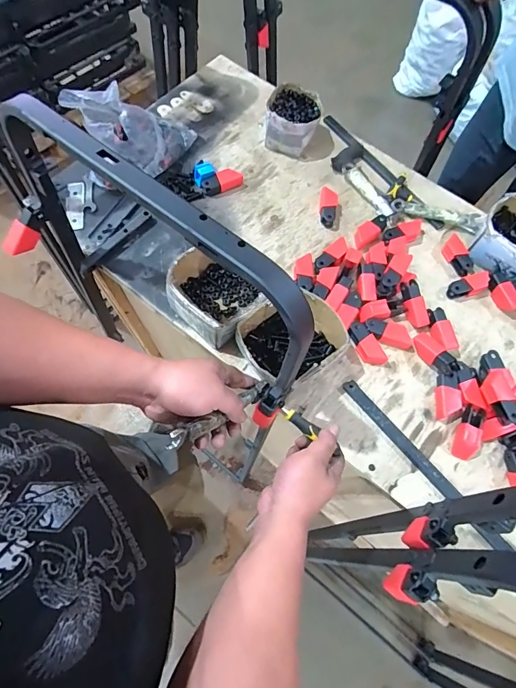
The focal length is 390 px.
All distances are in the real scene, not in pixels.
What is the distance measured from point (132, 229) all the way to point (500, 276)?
2.440 ft

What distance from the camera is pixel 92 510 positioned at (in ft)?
0.97

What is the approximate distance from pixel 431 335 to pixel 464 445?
0.656ft

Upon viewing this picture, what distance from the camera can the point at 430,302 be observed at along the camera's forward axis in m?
0.77

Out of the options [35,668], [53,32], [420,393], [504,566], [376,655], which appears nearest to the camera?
[35,668]

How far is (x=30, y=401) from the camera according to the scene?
14.68 inches

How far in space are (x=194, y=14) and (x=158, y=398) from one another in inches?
35.89

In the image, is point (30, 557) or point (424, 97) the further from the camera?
point (424, 97)

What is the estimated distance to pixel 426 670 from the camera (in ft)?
3.84

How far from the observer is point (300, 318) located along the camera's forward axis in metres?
0.40

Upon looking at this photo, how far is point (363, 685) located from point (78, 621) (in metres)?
1.42

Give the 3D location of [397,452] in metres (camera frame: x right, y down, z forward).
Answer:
(0.232, 0.180, 0.646)

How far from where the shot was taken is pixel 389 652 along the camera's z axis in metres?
1.26

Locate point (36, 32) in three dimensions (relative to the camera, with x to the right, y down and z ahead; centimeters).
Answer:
(-92.4, -130.0, 161.8)

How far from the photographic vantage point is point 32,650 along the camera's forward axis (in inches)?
8.52

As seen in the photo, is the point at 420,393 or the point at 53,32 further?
the point at 53,32

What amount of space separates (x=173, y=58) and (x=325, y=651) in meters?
1.88

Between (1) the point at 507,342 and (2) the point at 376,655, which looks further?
(2) the point at 376,655

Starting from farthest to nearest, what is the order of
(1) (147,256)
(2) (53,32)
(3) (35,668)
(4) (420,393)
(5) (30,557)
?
(2) (53,32), (1) (147,256), (4) (420,393), (5) (30,557), (3) (35,668)

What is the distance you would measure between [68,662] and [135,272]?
0.63 m

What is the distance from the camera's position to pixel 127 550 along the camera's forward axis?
0.986 feet

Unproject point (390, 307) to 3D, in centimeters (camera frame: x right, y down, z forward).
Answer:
(25.0, -6.9, 73.0)

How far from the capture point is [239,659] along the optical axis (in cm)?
30.8
